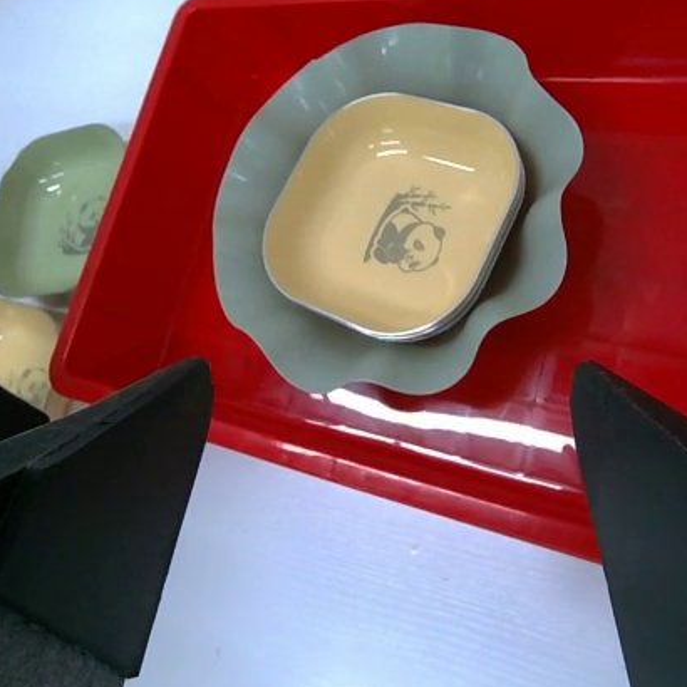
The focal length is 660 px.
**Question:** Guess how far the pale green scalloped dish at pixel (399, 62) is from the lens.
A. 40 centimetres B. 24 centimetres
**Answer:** A

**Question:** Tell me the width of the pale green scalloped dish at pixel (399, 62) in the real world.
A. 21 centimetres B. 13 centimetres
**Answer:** A

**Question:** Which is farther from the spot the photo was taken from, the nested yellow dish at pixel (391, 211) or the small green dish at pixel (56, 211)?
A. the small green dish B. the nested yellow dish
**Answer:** A

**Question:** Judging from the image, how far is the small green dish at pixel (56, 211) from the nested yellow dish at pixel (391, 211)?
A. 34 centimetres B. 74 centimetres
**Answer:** A

